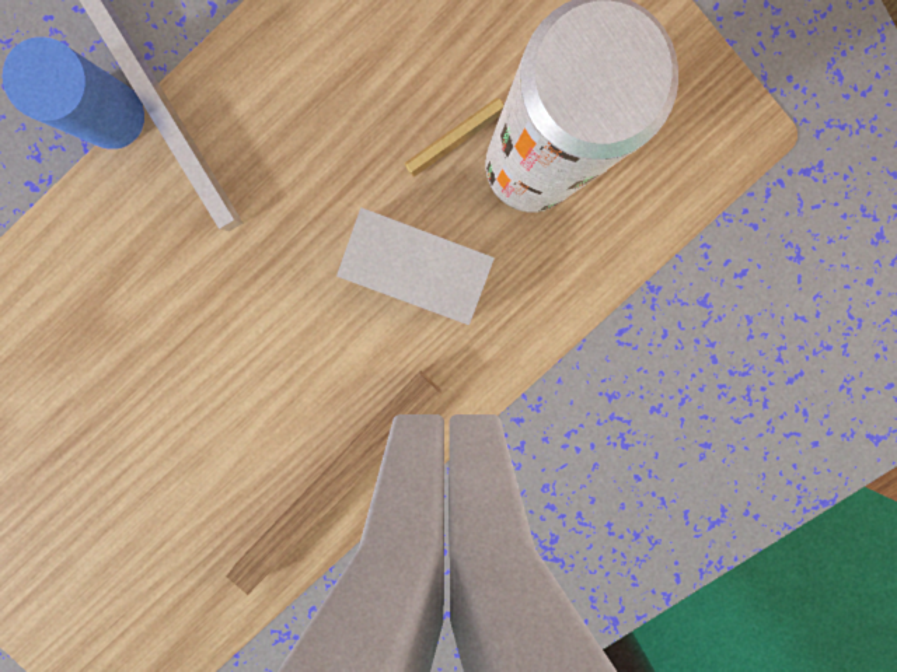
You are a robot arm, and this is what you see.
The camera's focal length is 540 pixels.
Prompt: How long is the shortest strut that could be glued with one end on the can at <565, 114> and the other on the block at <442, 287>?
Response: 1.3 in

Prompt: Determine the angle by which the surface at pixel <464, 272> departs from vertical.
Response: 90 deg

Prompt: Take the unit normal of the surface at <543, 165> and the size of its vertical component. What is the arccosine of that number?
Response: 90 deg

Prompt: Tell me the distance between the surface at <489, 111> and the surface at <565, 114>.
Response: 5.2 in

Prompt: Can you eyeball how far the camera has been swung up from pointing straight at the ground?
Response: 5 deg

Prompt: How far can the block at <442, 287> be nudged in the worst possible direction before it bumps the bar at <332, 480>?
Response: 1.4 in

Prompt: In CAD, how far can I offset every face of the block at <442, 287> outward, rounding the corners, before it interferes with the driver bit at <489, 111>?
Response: 1.1 in

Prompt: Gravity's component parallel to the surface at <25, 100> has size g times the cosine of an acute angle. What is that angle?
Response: 90 deg

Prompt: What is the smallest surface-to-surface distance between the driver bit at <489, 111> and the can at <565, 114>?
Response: 0.2 in

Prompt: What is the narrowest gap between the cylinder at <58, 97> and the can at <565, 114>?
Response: 7.6 in

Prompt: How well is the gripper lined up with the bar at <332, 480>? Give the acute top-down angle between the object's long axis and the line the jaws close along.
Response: 46 deg

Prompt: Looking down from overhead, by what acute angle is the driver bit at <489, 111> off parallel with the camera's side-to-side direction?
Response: 35 deg

